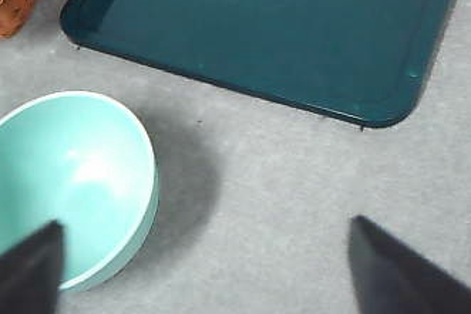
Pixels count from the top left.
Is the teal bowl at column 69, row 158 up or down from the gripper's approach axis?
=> Down
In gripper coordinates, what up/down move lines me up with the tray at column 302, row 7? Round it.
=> Down by 4 cm
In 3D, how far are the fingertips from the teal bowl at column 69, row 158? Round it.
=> About 30 cm
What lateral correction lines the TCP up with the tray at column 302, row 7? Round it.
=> Right by 7 cm
